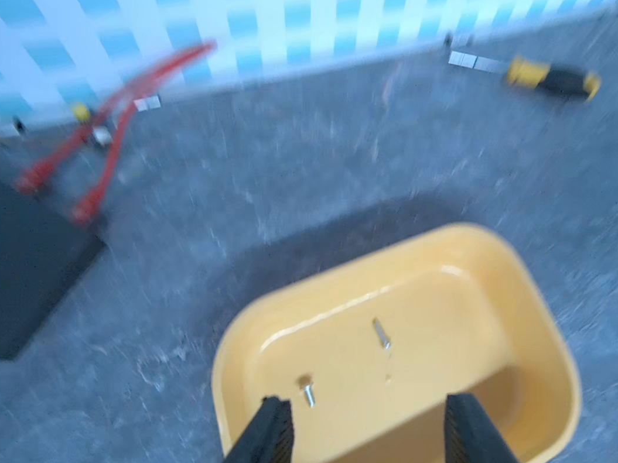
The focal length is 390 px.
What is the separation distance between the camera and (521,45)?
475 mm

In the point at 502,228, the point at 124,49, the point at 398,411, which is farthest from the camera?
the point at 124,49

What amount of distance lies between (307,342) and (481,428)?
26.8 centimetres

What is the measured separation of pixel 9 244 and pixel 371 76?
1.214ft

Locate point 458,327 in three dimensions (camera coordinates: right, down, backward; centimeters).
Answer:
(13.7, 8.0, -34.5)

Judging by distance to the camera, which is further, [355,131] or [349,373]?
[355,131]

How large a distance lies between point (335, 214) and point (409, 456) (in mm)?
201

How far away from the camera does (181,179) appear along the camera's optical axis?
0.397 meters

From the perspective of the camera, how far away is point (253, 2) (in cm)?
40.0

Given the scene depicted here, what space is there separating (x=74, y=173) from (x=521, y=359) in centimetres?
43.4

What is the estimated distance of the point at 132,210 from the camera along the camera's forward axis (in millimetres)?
385

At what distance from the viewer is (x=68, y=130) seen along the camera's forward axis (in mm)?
414

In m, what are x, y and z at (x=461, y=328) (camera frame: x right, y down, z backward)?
(0.139, 0.081, -0.344)

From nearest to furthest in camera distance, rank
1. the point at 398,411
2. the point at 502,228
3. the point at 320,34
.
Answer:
the point at 398,411 → the point at 502,228 → the point at 320,34

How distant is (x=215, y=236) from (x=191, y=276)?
0.128 ft

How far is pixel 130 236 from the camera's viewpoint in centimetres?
37.6

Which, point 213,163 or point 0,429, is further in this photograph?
point 213,163

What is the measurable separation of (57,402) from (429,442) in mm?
283

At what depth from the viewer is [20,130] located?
42.0 cm

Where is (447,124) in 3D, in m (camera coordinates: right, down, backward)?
(0.161, -0.116, -0.426)

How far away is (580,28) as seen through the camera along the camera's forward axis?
0.489 meters

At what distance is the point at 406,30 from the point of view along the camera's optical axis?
49.0cm

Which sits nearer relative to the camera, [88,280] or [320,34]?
[88,280]
